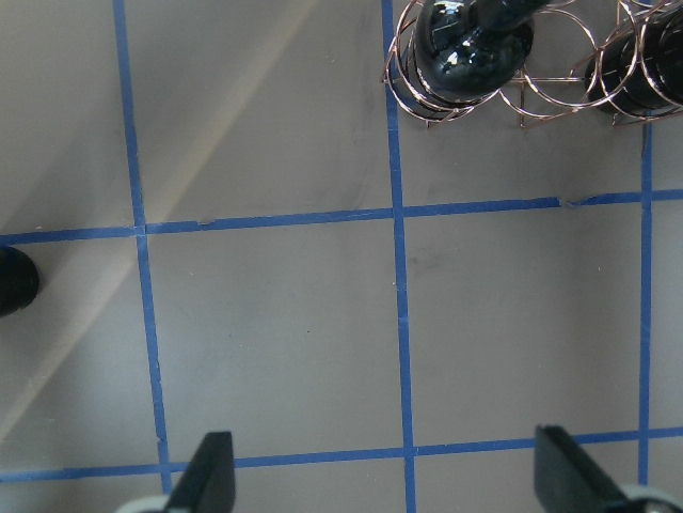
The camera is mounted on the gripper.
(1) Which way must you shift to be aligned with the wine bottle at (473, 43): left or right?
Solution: right
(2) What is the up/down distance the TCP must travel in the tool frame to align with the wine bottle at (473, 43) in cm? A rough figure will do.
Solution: 17 up
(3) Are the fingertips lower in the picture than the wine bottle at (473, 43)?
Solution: yes
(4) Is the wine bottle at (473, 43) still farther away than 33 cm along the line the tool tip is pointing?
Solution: no
